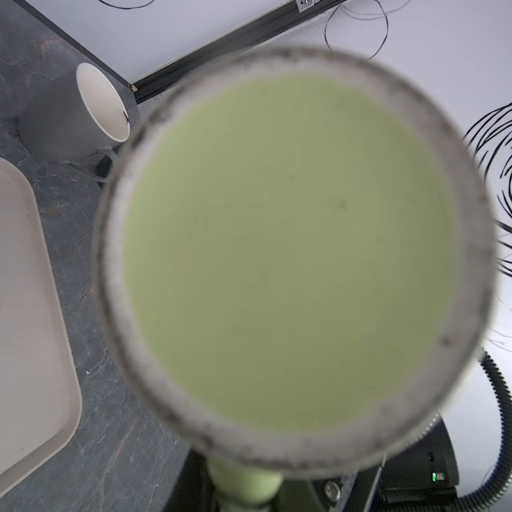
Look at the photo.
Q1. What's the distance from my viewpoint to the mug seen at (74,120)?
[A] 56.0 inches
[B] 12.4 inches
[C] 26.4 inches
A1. B

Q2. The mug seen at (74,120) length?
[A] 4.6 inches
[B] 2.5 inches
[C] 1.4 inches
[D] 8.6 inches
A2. A

